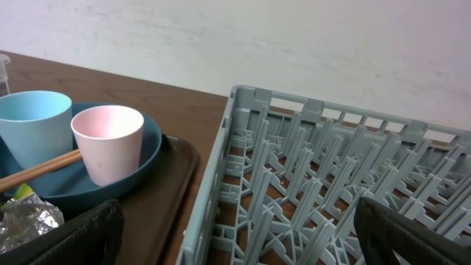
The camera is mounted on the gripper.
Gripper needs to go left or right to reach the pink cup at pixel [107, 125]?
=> Left
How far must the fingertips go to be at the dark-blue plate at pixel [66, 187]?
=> ~28 centimetres
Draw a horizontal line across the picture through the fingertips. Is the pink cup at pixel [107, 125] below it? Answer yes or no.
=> No
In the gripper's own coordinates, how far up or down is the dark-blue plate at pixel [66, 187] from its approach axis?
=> 11 centimetres down
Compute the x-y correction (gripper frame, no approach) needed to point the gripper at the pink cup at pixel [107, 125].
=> 16 centimetres left, 5 centimetres down
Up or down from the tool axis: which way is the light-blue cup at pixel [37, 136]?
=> Down
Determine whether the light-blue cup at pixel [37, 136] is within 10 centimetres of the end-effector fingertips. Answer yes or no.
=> No
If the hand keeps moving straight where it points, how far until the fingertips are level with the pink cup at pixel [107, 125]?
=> ~21 centimetres
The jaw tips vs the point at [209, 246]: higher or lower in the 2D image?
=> Higher
